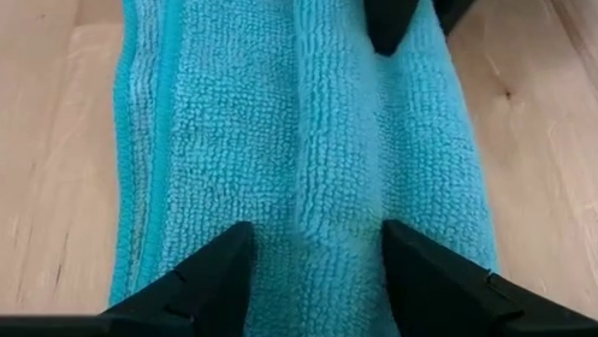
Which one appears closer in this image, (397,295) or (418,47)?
(397,295)

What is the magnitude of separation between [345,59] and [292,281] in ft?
0.210

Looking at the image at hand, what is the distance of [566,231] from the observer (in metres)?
0.115

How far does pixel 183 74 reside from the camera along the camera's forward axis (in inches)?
4.73

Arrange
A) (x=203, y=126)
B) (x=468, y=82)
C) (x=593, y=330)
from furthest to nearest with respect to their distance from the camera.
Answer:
(x=468, y=82)
(x=203, y=126)
(x=593, y=330)

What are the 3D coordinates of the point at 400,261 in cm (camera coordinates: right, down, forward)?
(2.3, 2.2, 9.2)

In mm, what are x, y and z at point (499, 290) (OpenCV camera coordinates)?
(35, 21, 68)

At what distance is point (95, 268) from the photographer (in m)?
0.107

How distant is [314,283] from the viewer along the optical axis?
9.6 cm

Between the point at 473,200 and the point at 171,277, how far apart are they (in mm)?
78

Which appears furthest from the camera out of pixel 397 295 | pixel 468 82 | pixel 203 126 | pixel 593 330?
pixel 468 82

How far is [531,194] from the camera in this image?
0.393ft

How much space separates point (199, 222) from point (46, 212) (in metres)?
0.050

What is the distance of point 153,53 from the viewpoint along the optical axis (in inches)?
4.96

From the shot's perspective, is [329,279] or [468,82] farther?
[468,82]

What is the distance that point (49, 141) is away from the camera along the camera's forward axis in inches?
4.79

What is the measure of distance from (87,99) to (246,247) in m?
0.080

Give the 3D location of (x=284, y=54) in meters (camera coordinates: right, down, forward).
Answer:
(-0.005, -0.037, 0.127)

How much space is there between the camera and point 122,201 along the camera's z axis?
111 millimetres

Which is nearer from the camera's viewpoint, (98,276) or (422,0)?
(98,276)

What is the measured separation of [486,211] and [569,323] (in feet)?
0.162

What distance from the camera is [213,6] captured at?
0.429ft
